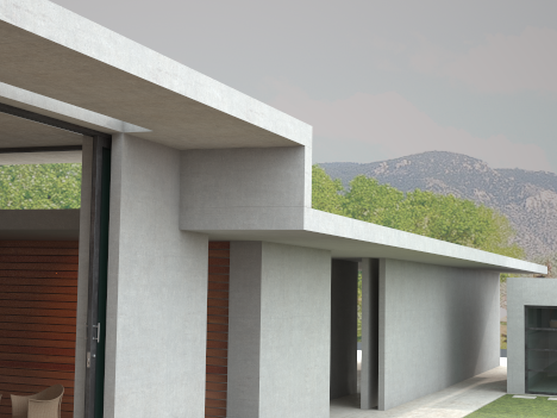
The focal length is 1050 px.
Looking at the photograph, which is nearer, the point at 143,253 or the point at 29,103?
the point at 29,103

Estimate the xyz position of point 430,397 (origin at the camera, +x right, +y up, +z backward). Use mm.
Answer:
(3382, -4227, -24231)

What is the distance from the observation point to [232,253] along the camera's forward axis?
14707 millimetres

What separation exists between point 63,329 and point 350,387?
984 cm

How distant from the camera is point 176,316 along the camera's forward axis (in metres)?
11.9

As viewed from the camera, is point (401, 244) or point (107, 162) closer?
point (107, 162)

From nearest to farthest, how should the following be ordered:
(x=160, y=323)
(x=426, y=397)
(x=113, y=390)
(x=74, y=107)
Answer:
(x=74, y=107), (x=113, y=390), (x=160, y=323), (x=426, y=397)

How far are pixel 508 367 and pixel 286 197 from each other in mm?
15998

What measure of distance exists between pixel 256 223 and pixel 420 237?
19.7ft

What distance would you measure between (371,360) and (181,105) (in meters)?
13.3

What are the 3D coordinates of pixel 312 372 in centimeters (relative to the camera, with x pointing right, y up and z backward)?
(52, -255, -1666)

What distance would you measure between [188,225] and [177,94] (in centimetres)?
361

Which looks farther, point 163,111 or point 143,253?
point 143,253

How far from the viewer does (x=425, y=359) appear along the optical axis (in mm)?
24634

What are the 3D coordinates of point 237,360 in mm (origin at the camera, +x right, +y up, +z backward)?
(-573, -2084, -14568)

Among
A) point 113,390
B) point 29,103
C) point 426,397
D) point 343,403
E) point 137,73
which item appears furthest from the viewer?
point 426,397

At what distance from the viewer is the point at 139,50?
7.83m

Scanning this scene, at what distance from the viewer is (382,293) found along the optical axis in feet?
69.4

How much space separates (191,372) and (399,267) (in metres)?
10.6

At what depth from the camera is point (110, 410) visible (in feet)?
34.6

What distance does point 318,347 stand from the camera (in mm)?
16972

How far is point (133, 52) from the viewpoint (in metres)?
7.74

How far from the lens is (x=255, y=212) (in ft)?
38.4
